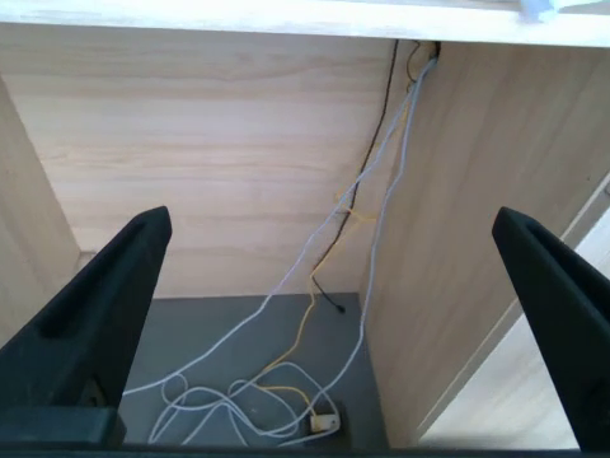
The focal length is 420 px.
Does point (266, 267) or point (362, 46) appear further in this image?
point (266, 267)

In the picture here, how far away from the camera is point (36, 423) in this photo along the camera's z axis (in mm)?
68

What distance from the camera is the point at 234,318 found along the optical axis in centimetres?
112.8

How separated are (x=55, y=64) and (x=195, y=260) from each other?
52.0 cm

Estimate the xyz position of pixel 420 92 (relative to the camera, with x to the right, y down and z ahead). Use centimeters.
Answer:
(20.6, -24.3, 77.3)

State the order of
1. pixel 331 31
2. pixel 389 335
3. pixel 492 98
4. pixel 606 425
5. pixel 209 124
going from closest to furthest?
pixel 606 425, pixel 331 31, pixel 492 98, pixel 209 124, pixel 389 335

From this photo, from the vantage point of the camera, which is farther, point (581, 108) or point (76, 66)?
point (76, 66)

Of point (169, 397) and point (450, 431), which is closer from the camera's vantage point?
point (450, 431)

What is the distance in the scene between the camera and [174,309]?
113.2cm

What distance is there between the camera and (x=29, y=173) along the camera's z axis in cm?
79.0

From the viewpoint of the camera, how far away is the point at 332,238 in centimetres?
105.7

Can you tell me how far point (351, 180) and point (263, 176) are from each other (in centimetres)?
19.0

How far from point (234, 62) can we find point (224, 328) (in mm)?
663

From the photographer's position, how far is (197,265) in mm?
1081

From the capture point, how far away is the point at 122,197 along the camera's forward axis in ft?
3.001

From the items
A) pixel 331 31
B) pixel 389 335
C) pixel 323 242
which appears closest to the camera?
pixel 331 31

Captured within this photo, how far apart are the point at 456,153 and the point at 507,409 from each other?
0.440 metres

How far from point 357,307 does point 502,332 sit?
2.115ft

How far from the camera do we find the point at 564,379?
0.325 feet

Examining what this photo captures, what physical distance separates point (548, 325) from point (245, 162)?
809 millimetres

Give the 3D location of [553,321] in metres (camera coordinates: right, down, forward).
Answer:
(0.060, 0.022, 0.104)

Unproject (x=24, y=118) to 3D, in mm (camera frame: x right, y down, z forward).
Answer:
(-501, -196, 770)

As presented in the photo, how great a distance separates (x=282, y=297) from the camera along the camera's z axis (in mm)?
1176
